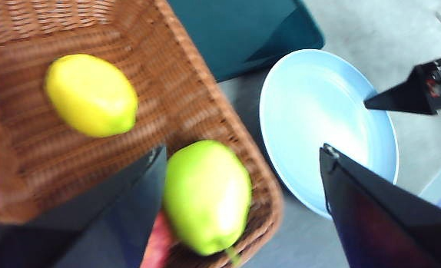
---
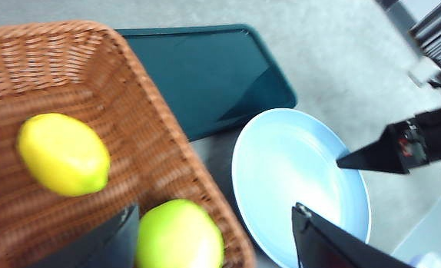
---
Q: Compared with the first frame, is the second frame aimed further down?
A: no
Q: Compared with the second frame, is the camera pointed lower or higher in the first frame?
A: lower
